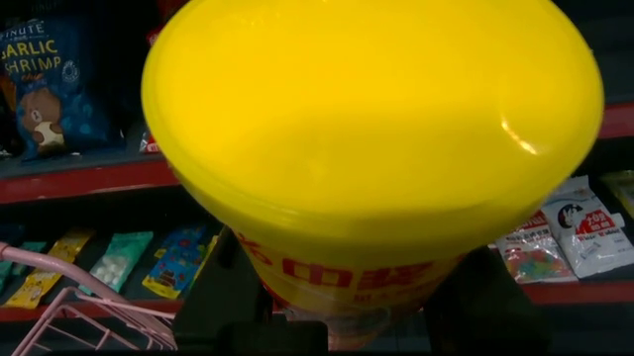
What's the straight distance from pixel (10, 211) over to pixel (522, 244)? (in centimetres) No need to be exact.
149

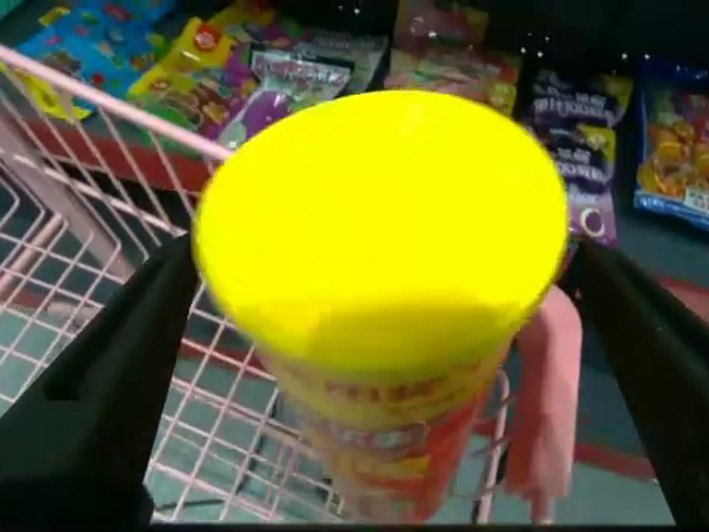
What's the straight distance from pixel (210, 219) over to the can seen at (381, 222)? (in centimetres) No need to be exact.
3

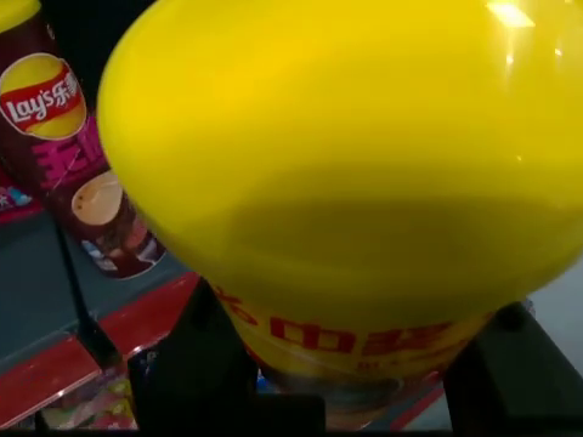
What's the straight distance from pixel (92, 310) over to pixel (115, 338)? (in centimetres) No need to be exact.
3

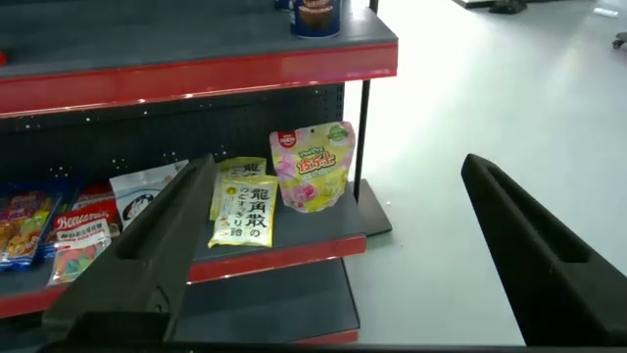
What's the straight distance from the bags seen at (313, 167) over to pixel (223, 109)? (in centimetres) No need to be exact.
28

